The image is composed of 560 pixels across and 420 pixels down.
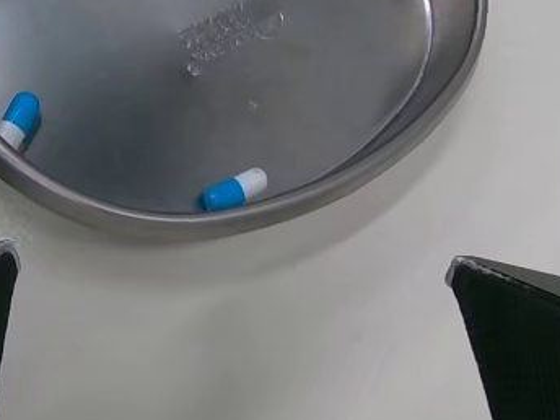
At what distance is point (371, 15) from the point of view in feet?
0.730

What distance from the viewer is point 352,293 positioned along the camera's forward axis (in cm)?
18.7

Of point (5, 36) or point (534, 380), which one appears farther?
point (5, 36)

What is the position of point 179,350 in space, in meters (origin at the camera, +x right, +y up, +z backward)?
(-0.026, -0.036, -0.161)

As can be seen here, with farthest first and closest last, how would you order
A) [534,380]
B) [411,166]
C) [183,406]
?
[411,166] → [183,406] → [534,380]

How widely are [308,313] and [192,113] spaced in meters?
0.067

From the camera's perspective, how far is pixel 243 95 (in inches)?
7.69

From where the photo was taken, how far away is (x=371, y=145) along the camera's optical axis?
0.639 ft

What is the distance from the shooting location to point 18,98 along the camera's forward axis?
15.8 centimetres

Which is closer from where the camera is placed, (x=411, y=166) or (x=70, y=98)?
(x=70, y=98)

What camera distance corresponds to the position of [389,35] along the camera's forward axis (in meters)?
0.222

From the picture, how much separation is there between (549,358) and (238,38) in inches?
5.76

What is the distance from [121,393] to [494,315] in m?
0.092

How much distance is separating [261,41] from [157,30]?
3.4 centimetres

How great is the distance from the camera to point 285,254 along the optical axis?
18.3 cm

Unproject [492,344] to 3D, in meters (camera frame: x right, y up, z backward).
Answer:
(0.030, -0.019, -0.095)

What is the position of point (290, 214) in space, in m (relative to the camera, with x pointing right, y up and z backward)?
(0.002, -0.001, -0.171)

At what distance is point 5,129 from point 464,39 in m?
0.145

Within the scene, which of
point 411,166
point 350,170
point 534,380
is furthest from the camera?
point 411,166

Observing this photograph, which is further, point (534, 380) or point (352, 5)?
point (352, 5)

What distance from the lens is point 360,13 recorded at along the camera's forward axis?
221 mm

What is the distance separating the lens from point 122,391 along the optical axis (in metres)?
0.149

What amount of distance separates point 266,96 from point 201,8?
0.034 meters
